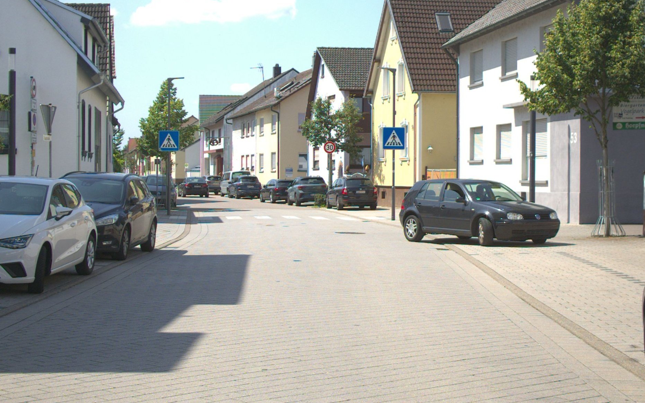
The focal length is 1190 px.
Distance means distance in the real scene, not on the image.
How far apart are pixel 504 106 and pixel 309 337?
1289 inches

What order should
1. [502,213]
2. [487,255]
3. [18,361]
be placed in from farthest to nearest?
[502,213]
[487,255]
[18,361]

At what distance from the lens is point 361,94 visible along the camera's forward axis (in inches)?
2644

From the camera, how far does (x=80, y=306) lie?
45.4ft

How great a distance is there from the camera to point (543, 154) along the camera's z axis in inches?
1395

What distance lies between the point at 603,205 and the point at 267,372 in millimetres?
26805

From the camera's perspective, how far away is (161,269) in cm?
1863

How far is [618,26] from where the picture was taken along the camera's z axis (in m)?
27.8

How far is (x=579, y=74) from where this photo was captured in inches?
1095

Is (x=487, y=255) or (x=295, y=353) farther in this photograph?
(x=487, y=255)

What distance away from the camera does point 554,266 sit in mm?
19803

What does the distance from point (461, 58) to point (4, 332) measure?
37542mm

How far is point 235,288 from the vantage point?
51.9 feet

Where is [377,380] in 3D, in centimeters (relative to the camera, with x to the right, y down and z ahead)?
(41, 133, 891)

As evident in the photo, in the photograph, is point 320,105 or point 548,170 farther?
point 320,105

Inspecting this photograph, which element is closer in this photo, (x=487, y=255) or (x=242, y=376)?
(x=242, y=376)

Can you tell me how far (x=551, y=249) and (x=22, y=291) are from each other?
12.6 meters

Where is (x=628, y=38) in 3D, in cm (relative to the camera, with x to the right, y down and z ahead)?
(711, -377, 2765)

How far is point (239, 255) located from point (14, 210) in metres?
6.08

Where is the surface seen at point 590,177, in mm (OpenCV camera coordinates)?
(7765, -686, 34520)

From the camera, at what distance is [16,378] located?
8927mm

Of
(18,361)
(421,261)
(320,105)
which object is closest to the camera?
(18,361)

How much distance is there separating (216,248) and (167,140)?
19.9 m
